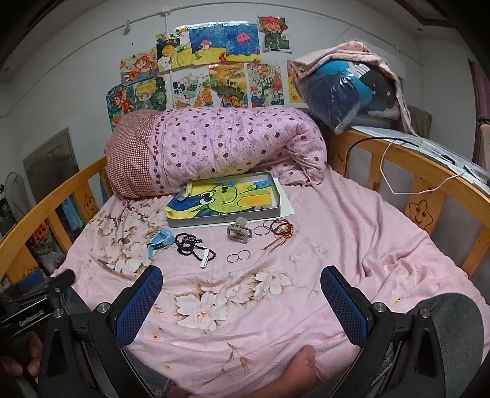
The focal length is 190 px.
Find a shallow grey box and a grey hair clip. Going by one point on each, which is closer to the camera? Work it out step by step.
Shallow grey box: pixel (195, 221), depth ~ 54.3 cm
Grey hair clip: pixel (238, 233), depth ~ 47.1 cm
Comparison: 47.1 < 54.3
Answer: grey hair clip
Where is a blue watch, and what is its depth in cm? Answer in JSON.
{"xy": [159, 240], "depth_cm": 48.2}
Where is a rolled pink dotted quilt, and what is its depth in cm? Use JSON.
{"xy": [220, 147], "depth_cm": 64.8}
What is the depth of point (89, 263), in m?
0.41
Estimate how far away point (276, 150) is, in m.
0.71
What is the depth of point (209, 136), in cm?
66.7
